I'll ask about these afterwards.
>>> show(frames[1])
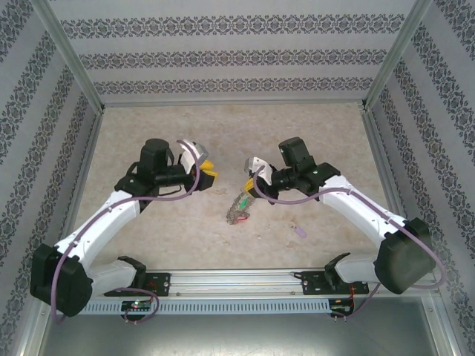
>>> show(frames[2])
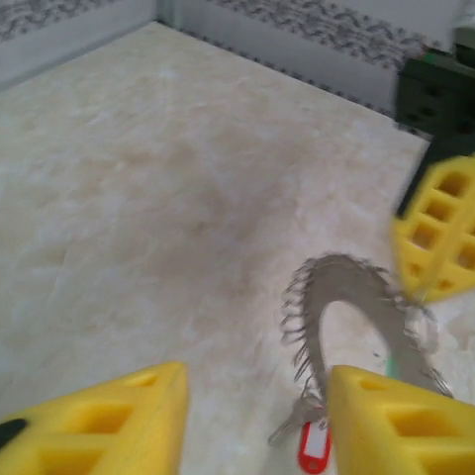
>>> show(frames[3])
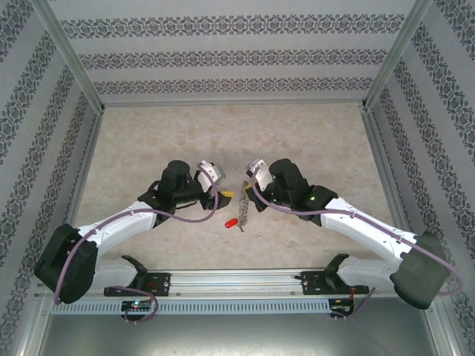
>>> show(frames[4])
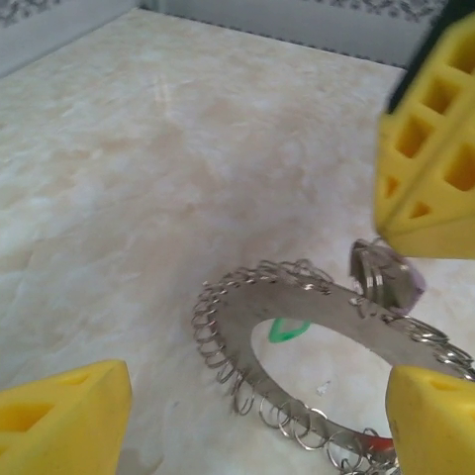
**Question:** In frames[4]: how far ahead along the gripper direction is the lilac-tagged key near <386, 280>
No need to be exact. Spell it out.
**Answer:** four centimetres

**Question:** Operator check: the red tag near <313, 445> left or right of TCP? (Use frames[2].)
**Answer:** right

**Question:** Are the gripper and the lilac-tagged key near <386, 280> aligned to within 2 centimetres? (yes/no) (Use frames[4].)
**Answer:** no

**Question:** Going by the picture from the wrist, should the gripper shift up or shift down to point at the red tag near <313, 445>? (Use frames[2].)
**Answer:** down

